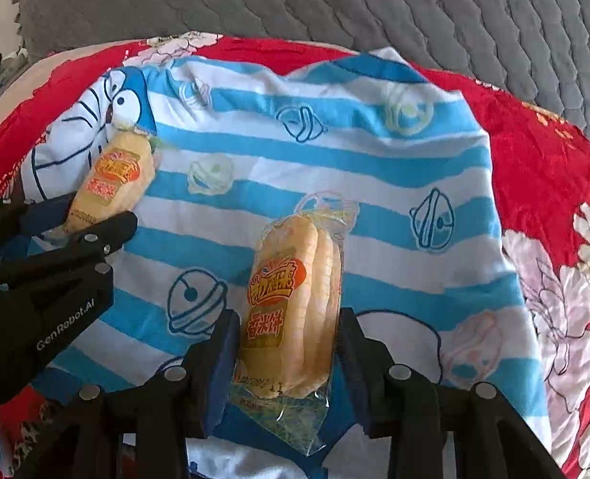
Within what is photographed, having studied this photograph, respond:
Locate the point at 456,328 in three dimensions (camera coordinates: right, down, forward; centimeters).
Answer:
(7.5, 4.1, 11.8)

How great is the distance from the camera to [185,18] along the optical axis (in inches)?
13.23

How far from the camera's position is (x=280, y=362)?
3.83 inches

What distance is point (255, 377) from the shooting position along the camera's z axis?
0.330ft

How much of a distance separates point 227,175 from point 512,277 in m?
0.175

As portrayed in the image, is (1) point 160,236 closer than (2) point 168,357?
No

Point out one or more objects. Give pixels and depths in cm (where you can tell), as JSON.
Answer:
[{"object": "red floral quilt", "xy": [556, 216]}, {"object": "striped cloth", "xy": [339, 144], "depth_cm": 19.6}]

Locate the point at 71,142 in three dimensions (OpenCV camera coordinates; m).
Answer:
(-0.166, -0.073, 0.165)

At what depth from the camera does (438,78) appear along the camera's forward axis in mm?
260

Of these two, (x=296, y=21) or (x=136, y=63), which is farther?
(x=296, y=21)

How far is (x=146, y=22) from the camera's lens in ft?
1.112

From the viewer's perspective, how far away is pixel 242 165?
194 mm

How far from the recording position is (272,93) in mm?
187

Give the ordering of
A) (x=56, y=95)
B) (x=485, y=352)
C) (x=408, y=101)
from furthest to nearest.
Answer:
(x=56, y=95) > (x=408, y=101) > (x=485, y=352)

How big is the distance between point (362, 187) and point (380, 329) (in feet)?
0.295

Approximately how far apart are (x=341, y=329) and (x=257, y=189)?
0.109 metres

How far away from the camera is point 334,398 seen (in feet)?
0.375

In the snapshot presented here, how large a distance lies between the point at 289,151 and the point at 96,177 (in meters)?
0.132
